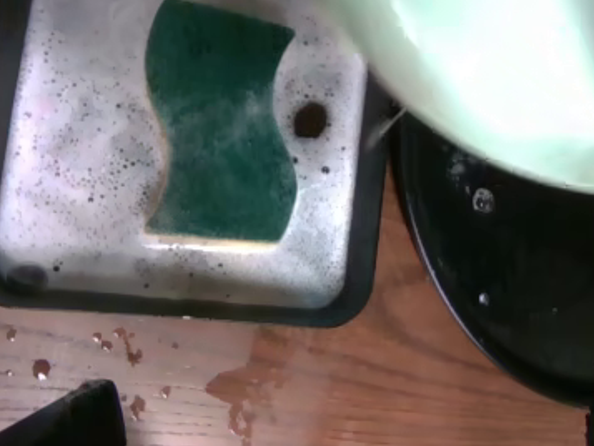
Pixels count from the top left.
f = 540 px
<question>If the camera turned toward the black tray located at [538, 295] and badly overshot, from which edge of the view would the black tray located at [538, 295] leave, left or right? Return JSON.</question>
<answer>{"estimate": "left"}</answer>
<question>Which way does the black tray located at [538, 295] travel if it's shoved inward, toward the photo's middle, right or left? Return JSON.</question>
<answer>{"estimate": "left"}</answer>
